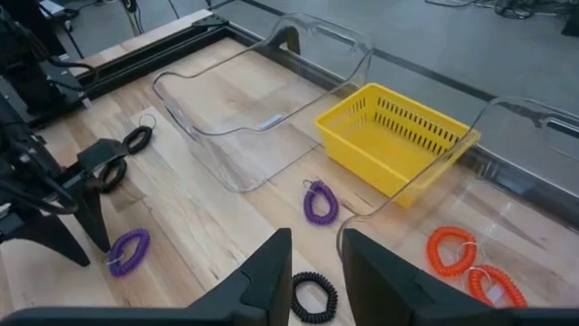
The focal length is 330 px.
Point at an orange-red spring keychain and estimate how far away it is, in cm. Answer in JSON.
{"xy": [456, 268], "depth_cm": 30.8}
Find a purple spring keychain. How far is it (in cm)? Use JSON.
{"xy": [317, 188], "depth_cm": 39.6}
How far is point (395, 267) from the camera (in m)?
0.08
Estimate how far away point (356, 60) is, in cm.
46.0
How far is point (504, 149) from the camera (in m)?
0.36
